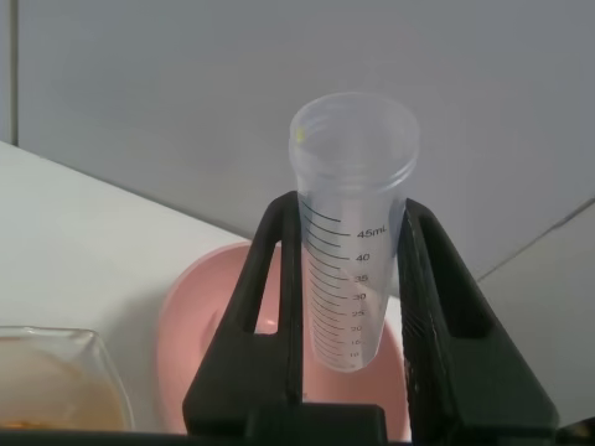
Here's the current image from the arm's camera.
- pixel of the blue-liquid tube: not in this picture
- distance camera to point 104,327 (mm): 253
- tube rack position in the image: no tube rack visible
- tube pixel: 348,273
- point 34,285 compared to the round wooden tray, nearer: not in view
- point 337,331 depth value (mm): 138
